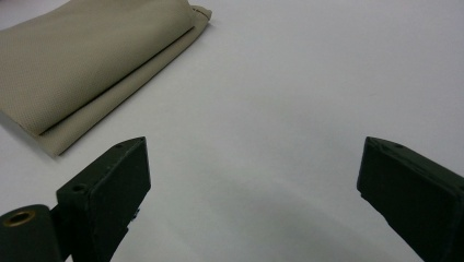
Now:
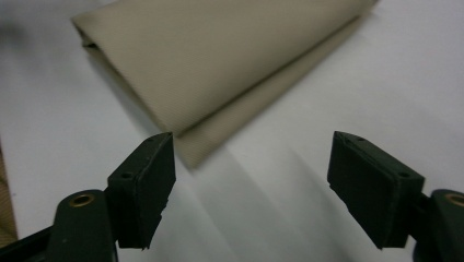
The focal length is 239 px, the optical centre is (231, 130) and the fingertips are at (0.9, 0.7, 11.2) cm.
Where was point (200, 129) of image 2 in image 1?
[61, 125]
